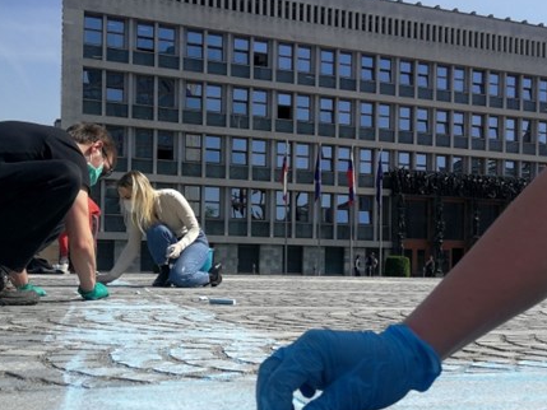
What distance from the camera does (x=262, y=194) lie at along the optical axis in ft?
138

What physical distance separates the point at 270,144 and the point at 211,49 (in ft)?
20.3

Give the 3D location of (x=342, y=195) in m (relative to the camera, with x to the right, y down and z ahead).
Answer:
(3.98, -0.55, 43.12)

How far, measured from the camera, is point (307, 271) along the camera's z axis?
41.8 m

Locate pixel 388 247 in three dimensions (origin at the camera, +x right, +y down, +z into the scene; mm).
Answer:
(6756, 2515, 43746)

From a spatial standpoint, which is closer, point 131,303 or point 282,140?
point 131,303

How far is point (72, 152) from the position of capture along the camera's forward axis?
459 cm

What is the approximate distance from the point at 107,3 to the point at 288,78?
1054 centimetres

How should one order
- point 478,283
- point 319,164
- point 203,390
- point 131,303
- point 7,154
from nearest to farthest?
point 478,283, point 203,390, point 7,154, point 131,303, point 319,164

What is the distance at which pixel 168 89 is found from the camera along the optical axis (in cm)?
4082

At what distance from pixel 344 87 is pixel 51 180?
40807 mm

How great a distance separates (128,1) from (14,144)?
37.5 meters

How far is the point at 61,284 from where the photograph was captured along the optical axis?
401 inches

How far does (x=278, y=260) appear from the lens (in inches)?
1634

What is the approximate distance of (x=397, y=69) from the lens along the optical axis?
4503cm

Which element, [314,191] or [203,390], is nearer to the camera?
[203,390]

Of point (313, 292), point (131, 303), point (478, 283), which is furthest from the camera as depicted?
point (313, 292)

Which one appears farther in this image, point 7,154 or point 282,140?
point 282,140

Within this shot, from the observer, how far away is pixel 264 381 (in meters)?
1.39

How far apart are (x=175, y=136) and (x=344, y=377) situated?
3987 centimetres

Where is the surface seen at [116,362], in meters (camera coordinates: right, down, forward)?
(-0.55, 0.56, 2.68)

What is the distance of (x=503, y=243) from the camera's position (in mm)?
1326

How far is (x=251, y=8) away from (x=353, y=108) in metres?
8.26
